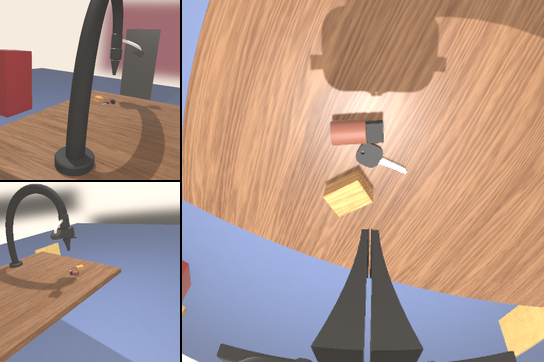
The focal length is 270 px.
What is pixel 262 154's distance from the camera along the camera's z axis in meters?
0.26

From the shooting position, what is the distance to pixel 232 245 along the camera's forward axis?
1257 mm

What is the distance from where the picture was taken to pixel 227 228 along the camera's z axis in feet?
3.91

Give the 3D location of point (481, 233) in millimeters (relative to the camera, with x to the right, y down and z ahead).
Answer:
(152, 69, 315)

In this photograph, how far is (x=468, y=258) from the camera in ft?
1.12

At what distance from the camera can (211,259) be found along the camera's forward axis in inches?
52.89

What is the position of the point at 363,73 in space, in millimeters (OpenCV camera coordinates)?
(0, -93, 219)

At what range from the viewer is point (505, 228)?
31.0 cm

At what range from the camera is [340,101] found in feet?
0.76

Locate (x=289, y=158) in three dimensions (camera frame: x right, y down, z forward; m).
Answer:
(-0.075, -0.022, 0.266)

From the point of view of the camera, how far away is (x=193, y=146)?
261 mm

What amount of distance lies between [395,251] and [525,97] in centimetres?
23.7

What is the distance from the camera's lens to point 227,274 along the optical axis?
1.41m
